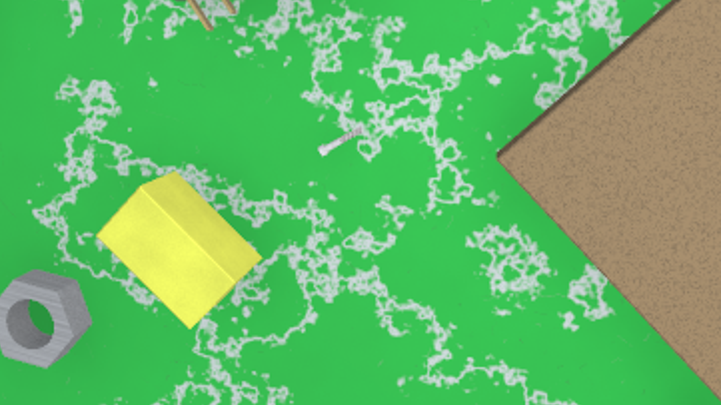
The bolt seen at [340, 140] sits 391mm from the camera.
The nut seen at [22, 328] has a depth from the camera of 426mm.
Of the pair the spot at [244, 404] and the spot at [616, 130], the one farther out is the spot at [244, 404].
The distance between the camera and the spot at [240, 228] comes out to 410mm.
